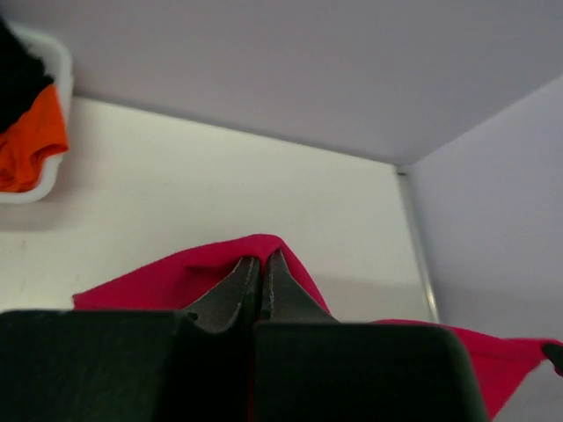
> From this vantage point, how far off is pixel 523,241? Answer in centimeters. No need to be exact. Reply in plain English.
From the lens, pixel 523,241 is about 71 centimeters away.
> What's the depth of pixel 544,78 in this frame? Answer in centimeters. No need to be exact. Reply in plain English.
From where the picture was taken, pixel 544,78 is about 67 centimeters away.
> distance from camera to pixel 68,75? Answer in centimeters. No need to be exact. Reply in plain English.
Measured from the camera, pixel 68,75 is 50 centimeters away.
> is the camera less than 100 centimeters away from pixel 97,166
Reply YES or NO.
YES
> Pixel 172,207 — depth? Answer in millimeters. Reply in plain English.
The distance from the camera to pixel 172,207 is 616 millimeters.
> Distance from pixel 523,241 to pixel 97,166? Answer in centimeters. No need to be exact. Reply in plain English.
distance from pixel 97,166 to pixel 523,241 is roughly 84 centimeters
